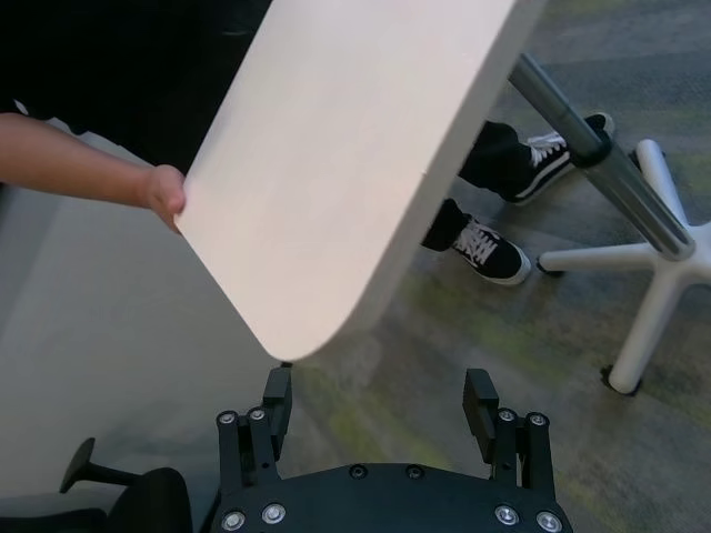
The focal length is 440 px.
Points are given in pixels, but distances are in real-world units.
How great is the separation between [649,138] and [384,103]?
3.101ft

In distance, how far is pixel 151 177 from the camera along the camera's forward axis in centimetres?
48.3

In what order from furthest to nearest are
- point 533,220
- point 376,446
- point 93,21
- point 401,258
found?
point 376,446 → point 533,220 → point 93,21 → point 401,258

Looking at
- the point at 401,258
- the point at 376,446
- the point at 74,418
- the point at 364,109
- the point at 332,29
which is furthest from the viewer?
the point at 74,418

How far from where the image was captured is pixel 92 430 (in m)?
1.37

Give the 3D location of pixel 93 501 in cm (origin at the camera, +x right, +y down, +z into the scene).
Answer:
(-85.5, 76.8, 143.9)

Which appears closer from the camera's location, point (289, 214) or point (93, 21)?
point (289, 214)

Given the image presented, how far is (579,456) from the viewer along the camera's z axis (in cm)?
80.5

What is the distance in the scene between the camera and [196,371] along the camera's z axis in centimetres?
148.3

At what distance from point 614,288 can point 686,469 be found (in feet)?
1.08

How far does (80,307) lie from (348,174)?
128.6 centimetres

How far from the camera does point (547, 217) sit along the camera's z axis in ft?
3.37

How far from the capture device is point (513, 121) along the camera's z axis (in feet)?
3.96

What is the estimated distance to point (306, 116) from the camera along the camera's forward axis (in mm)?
283

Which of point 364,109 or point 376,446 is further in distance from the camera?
point 376,446

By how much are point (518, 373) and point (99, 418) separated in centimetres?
125.4

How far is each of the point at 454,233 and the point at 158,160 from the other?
2.330 ft

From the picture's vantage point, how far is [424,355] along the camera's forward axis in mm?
1165

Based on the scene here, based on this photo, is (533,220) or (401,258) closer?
(401,258)

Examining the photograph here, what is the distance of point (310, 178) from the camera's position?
247 millimetres

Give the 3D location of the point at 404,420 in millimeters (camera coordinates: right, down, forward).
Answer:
(143, 391, 1140)

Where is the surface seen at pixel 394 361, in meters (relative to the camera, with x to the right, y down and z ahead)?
(0.127, 0.257, 1.241)

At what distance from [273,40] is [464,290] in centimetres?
86.8
